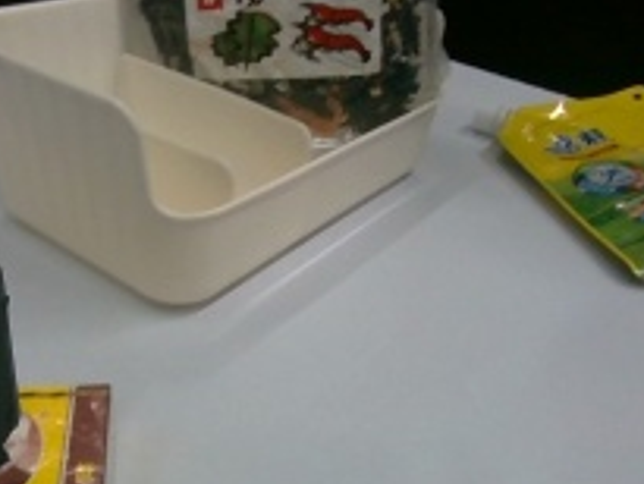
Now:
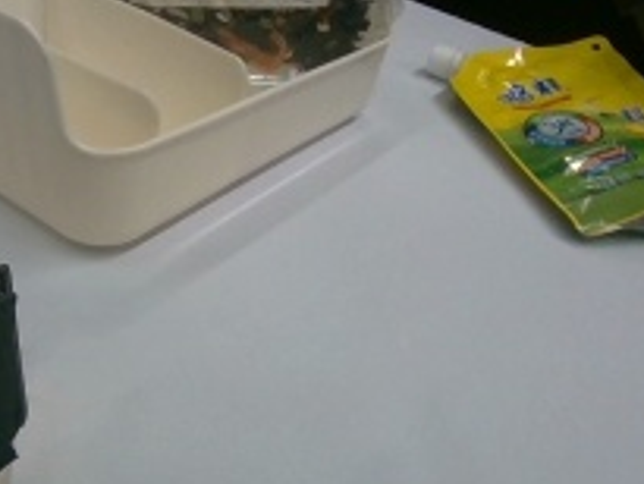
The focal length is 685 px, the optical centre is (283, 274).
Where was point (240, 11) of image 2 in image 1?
[297, 80]
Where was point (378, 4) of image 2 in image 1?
[427, 68]
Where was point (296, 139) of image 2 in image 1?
[355, 197]
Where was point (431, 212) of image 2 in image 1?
[489, 261]
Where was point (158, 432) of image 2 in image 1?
[246, 477]
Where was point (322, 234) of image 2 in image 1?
[385, 286]
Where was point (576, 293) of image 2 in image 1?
[640, 336]
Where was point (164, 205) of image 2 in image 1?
[237, 263]
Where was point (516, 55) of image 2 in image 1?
[559, 108]
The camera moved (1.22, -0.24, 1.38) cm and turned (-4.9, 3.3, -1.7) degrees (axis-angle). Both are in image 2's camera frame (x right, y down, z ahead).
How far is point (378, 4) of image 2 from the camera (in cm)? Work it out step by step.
Match in image 1: (427, 68)
Lens distortion: small
With the camera's turn undone = (427, 68) rotated by (4.9, -3.3, 1.7) degrees = (397, 9)
Parallax in x = 397 - 378 = 19 px
Pixels from centre = 397 - 283 = 114 px
Depth = (focal length * move right - pixels from centre * move ahead) / parallax = (685 * 1.22 - 114 * 1.38) / 19 = (835.7 - 157.32) / 19 = 678.38 / 19 = 35.7 cm
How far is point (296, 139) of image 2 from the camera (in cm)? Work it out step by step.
Match in image 1: (355, 197)
Lens distortion: small
With the camera's turn undone = (355, 197) rotated by (4.9, -3.3, 1.7) degrees = (319, 139)
Parallax in x = 319 - 296 = 23 px
Pixels from centre = 319 - 283 = 36 px
Depth = (focal length * move right - pixels from centre * move ahead) / parallax = (685 * 1.22 - 36 * 1.38) / 23 = (835.7 - 49.68) / 23 = 786.02 / 23 = 34.2 cm
